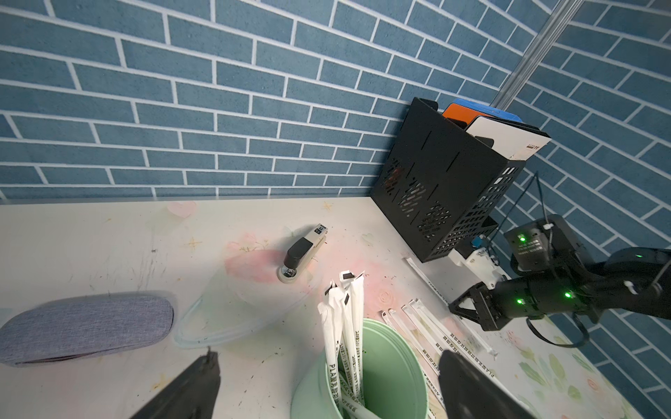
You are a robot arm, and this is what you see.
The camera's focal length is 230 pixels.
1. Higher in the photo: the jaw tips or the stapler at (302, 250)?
the stapler at (302, 250)
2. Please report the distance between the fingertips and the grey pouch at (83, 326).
13.6 inches
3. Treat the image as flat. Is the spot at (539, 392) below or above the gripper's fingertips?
below
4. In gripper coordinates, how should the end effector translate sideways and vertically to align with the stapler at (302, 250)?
1.8 inches left, then 5.7 inches down
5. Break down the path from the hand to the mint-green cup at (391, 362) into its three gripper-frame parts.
2.7 inches right, then 6.0 inches down, then 4.0 inches forward
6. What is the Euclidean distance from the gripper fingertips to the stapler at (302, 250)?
13.1 inches
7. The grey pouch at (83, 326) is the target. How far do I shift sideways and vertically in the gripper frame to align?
11.4 inches left, then 5.4 inches down
